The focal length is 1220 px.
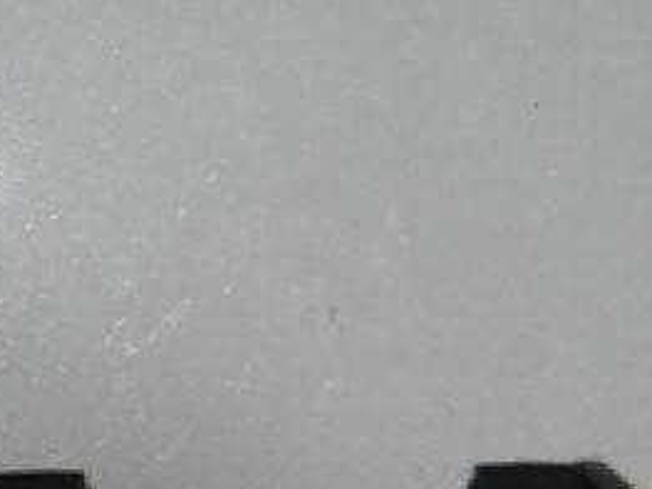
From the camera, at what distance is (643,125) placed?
0.416 meters

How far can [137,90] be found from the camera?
41.0 centimetres

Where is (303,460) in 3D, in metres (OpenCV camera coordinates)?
(-0.007, 0.062, 0.352)

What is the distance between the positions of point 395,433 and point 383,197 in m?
0.080

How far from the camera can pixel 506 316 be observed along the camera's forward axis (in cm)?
37.9

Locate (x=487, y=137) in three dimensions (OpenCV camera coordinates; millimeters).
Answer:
(53, -36, 410)

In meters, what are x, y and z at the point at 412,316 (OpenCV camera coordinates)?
(0.026, 0.022, 0.377)

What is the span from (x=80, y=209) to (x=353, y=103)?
0.099 m

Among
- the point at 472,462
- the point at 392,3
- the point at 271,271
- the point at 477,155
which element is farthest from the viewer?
the point at 392,3

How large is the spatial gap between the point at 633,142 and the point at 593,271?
0.052m

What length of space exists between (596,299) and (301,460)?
0.106 m

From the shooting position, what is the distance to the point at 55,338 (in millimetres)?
365

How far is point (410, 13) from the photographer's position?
0.432m

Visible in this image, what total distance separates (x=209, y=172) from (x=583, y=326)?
127 mm

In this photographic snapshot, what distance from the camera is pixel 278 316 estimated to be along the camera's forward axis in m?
0.374

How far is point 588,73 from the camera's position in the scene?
0.425 meters

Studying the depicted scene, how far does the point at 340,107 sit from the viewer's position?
41.2 cm

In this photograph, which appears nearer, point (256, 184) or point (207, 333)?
point (207, 333)

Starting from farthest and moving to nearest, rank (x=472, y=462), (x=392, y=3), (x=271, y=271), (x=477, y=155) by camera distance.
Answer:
(x=392, y=3)
(x=477, y=155)
(x=271, y=271)
(x=472, y=462)

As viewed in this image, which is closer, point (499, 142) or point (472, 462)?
point (472, 462)

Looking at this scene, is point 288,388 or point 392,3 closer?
point 288,388

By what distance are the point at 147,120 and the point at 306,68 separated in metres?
0.058

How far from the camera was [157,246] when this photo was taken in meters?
0.382
